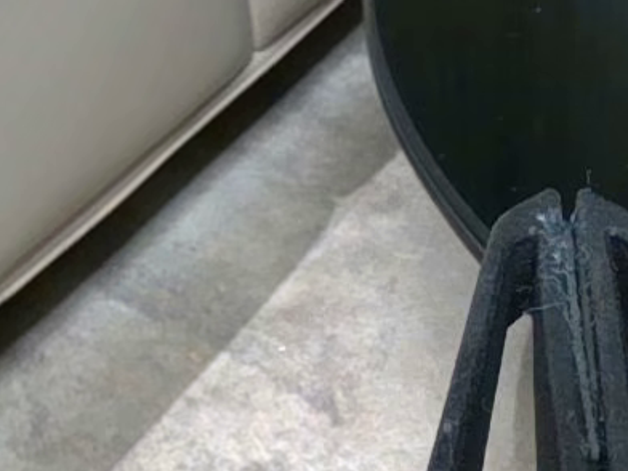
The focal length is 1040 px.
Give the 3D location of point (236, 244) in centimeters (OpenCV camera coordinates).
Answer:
(-7.7, 1.2, 115.6)

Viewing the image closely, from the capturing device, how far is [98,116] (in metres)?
0.990

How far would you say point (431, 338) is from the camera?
1027mm

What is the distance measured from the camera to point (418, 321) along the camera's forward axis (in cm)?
104.6

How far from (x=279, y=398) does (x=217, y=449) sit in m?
0.076

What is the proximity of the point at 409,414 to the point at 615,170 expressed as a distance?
1.584 feet

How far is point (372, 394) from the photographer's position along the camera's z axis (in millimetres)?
991

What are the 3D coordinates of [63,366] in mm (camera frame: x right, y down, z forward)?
(-239, 130, 1073)

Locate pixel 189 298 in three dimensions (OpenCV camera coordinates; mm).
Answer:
(-122, 68, 1116)

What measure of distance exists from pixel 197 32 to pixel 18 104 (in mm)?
229

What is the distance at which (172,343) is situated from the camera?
1.079 metres

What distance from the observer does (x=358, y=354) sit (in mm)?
1029

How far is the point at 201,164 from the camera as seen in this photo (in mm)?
1257

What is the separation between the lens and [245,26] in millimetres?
1139

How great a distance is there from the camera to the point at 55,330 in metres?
1.107
